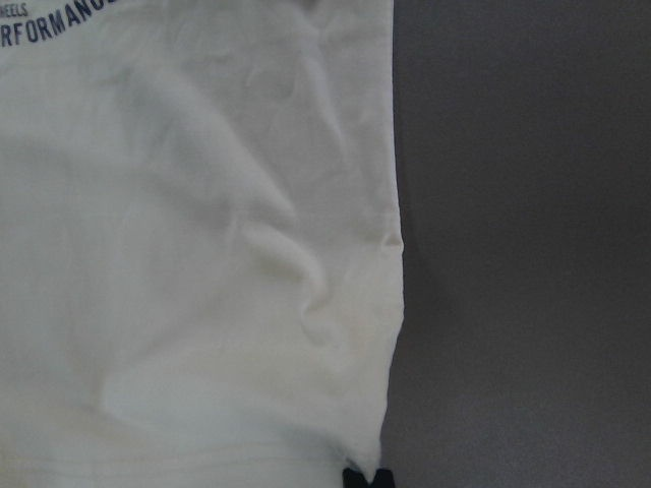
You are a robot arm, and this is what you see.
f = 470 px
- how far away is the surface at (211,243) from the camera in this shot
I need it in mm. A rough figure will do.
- Its depth is about 223 mm.
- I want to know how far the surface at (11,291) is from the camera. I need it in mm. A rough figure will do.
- That's 237 mm.
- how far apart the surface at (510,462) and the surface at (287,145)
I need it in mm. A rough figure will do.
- Roughly 181 mm in a straight line.
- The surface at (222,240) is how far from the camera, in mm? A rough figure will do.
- Approximately 223 mm.
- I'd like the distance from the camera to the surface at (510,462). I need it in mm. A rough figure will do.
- It's 221 mm away.
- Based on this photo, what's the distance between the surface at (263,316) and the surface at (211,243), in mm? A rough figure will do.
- Best guess: 43 mm.
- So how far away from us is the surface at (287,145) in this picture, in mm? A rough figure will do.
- I'd say 215 mm.
